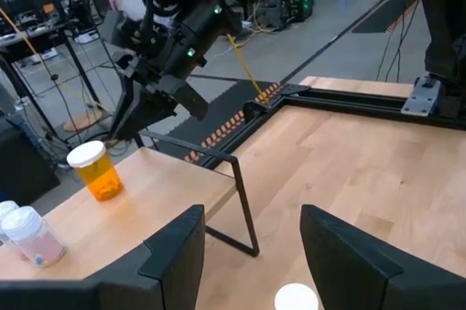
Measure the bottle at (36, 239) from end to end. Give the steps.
True span ≈ 6.6 cm
Edges: (11, 212), (57, 261)
Span in the image = √((57 − 11)² + (261 − 212)²) = 67 px
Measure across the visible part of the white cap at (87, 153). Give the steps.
True span ≈ 4.4 cm
Edges: (68, 163), (104, 145)
Span in the image = √((104 − 68)² + (163 − 145)²) = 40 px
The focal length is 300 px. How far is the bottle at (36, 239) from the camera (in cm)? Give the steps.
Depth = focal length × true span / span in the image = 300 × 6.6 / 67 = 29.6 cm
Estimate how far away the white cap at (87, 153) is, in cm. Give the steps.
Depth = focal length × true span / span in the image = 300 × 4.4 / 40 = 33.0 cm
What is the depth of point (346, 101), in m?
0.724
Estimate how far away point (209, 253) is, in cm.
46.1
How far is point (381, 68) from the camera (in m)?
2.696
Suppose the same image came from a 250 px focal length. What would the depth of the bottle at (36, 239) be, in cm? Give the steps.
Depth = focal length × true span / span in the image = 250 × 6.6 / 67 = 24.6 cm
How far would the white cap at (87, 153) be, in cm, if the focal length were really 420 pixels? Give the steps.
Depth = focal length × true span / span in the image = 420 × 4.4 / 40 = 46.2 cm
